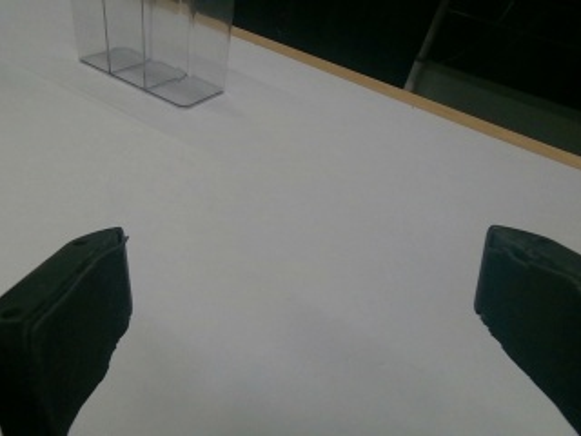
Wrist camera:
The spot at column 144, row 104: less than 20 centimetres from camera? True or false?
false
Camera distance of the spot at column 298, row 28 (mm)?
1773 millimetres
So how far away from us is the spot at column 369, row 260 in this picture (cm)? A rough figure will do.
23 centimetres
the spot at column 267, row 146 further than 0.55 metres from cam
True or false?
false
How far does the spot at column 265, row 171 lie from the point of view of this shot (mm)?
275 millimetres
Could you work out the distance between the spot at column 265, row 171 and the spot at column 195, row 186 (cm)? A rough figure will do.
5 centimetres
